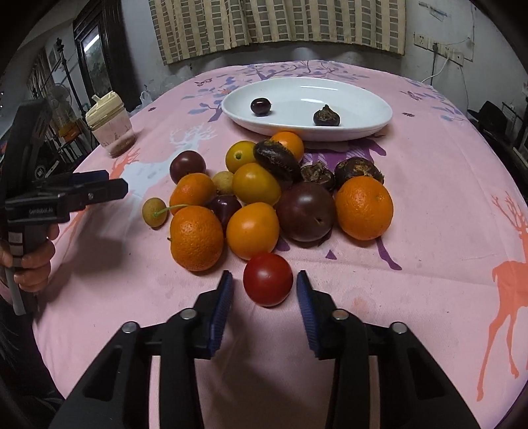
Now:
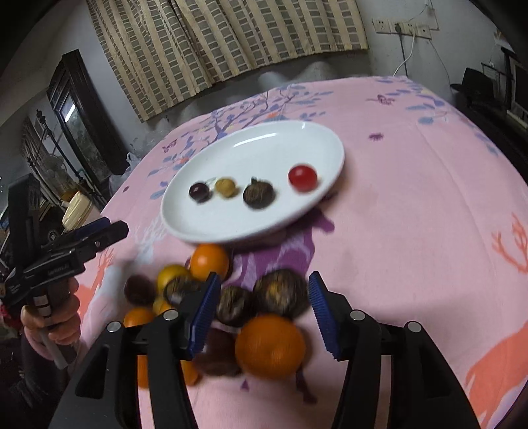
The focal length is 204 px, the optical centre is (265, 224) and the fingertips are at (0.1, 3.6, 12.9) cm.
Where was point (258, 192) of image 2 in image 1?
[331, 115]
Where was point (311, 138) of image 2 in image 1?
[365, 98]
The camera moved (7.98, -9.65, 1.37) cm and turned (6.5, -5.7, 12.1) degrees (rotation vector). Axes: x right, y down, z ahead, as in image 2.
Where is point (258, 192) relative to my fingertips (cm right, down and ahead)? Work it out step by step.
In image 1: (331, 115)
Lens distortion: too large to triangulate
Estimated depth ≈ 21.7 cm
Right of the camera = (x - centre x) · depth / focal length = (258 - 265) · 21.7 / 204 = -0.7 cm
Down from the camera = (y - centre y) · depth / focal length = (192 - 224) · 21.7 / 204 = -3.4 cm
Offset = (right, down, depth) - fingertips = (-0.7, -3.4, 21.7) - (0.1, 3.6, 12.9) = (-0.8, -7.0, 8.8) cm
Between the fingers? no
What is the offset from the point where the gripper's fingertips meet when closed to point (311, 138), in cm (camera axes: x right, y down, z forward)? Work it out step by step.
In image 1: (365, 98)
Lens distortion: too large to triangulate
Estimated depth ≈ 27.5 cm
Right of the camera ≈ 6.7 cm
Down from the camera ≈ -12.8 cm
Offset = (right, down, depth) - fingertips = (6.7, -12.8, 27.5) - (0.1, 3.6, 12.9) = (6.6, -16.4, 14.6) cm
Between the fingers? no
